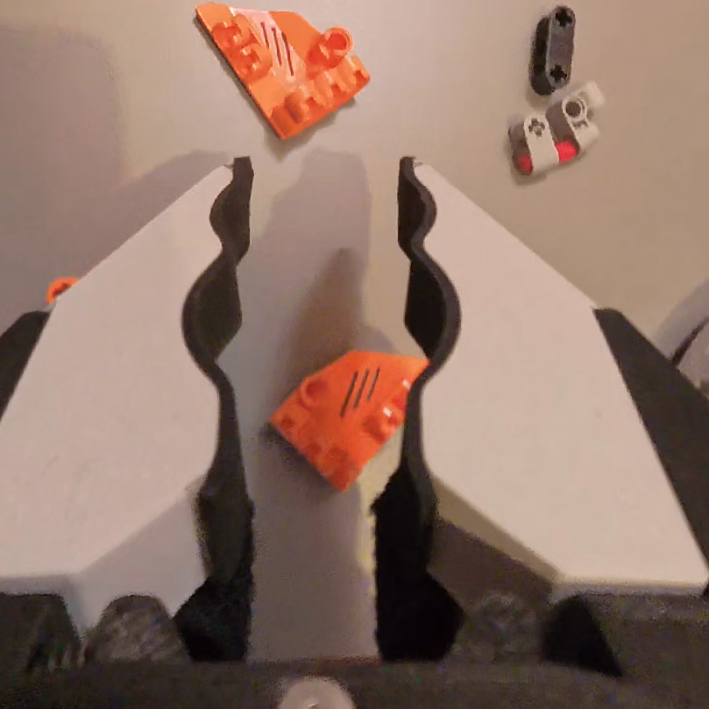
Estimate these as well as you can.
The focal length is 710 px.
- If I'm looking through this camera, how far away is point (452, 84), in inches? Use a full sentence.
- Point (452, 84) lies at roughly 7.1 in from the camera.
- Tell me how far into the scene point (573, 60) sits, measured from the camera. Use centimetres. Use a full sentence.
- The camera sees point (573, 60) at a depth of 19.0 cm.
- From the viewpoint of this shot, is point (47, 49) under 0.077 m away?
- No.
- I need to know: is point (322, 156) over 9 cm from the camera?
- Yes.
